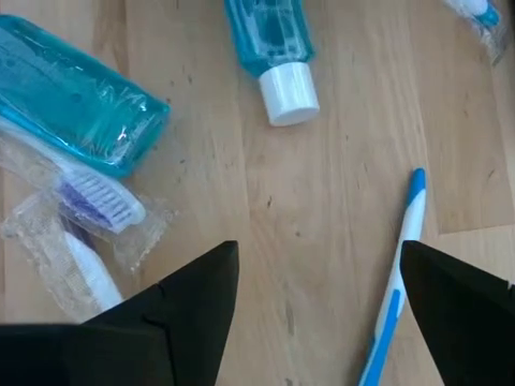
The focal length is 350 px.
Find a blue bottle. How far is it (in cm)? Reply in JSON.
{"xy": [30, 76], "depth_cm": 12.1}
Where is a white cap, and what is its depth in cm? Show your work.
Pixel: (288, 86)
Edges: (264, 100), (313, 88)
Apparent span = √((313 − 264)² + (100 − 88)²) = 50 px
Actual span ≈ 2.1 cm
Depth = focal length × actual span / apparent span = 350 × 2.1 / 50 = 14.7 cm
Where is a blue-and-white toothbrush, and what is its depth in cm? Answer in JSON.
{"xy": [414, 216], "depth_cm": 16.2}
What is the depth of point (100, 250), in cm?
13.6
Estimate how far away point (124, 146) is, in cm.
12.8
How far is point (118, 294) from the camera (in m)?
0.129
